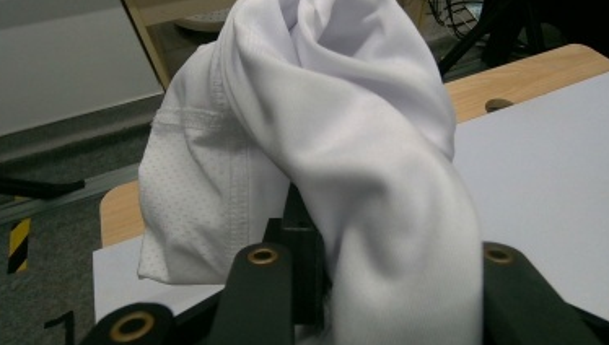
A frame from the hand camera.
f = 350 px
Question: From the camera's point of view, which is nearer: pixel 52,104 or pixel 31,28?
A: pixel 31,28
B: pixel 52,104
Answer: A

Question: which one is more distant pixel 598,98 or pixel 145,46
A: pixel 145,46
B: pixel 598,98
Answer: A

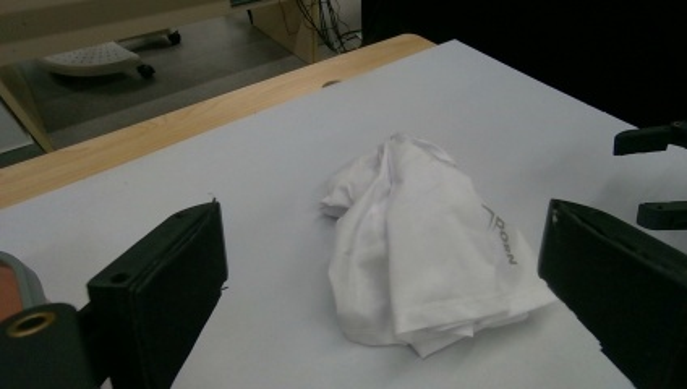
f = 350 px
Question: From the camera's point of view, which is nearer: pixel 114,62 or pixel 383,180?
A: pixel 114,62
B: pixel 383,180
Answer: B

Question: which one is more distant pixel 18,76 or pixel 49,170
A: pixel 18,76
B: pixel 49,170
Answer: A

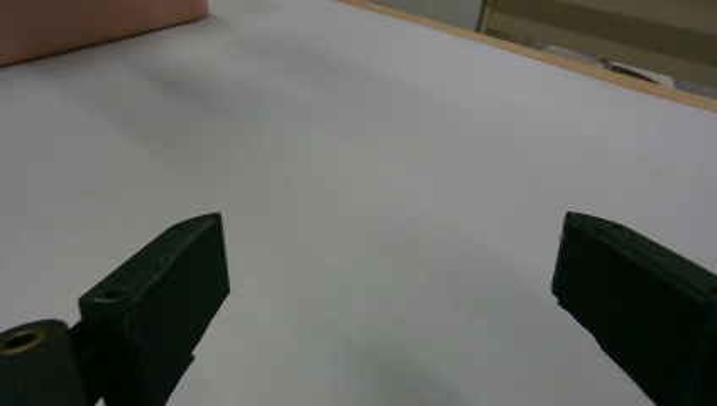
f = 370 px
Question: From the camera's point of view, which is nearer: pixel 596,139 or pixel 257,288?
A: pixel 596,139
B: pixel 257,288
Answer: B

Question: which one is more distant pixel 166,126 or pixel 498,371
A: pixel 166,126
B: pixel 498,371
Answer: A

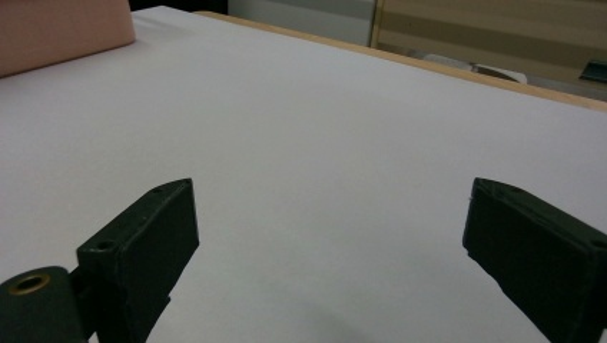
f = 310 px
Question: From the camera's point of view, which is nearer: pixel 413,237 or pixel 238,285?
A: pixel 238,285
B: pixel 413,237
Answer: A

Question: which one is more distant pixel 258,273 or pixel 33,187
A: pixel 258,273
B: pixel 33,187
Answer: B

